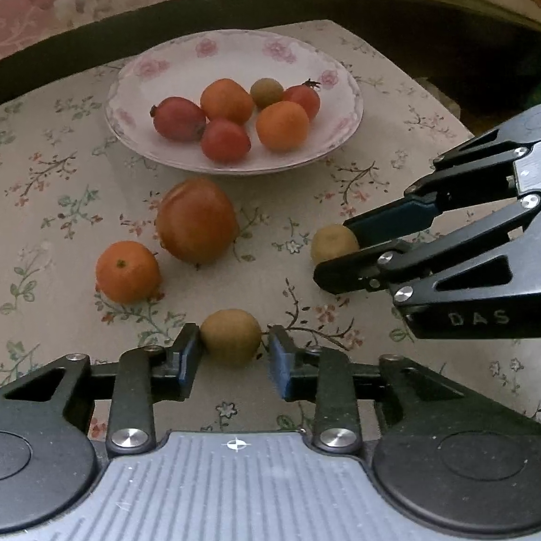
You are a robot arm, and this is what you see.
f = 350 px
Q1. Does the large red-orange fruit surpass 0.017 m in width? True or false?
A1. True

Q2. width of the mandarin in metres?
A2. 0.033

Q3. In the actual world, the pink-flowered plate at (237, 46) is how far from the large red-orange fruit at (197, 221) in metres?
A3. 0.203

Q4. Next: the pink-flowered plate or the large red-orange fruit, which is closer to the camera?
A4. large red-orange fruit

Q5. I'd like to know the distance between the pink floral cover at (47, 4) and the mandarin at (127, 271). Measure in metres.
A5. 0.266

